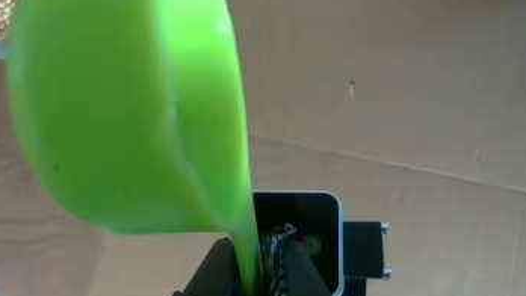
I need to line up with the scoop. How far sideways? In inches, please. 0.7 inches left.
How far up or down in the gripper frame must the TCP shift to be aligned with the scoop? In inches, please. 1.8 inches up.
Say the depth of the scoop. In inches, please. Approx. 2.8 inches.
